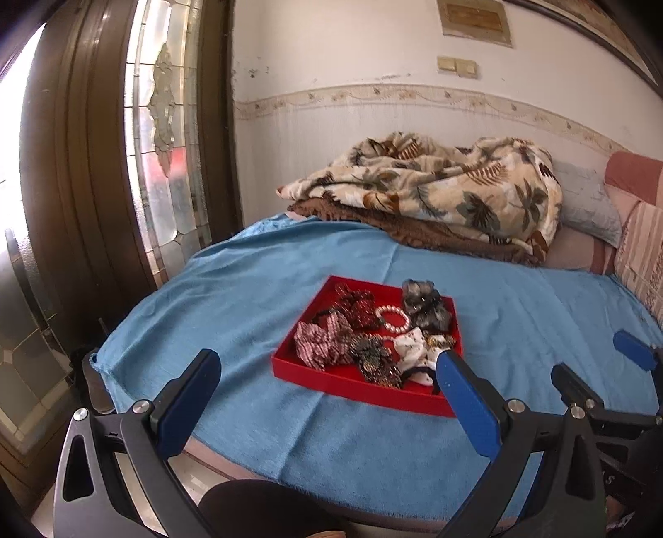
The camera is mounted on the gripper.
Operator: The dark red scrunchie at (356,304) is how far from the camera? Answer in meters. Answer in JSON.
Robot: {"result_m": 0.407}
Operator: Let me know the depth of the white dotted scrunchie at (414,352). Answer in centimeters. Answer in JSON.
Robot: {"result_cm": 30.1}
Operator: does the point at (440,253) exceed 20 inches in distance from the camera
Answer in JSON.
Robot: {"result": true}
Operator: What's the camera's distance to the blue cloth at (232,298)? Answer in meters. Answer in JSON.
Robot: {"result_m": 0.469}
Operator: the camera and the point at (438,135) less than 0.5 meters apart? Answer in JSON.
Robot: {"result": false}
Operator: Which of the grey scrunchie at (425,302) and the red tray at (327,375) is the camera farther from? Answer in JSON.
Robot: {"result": "grey scrunchie"}
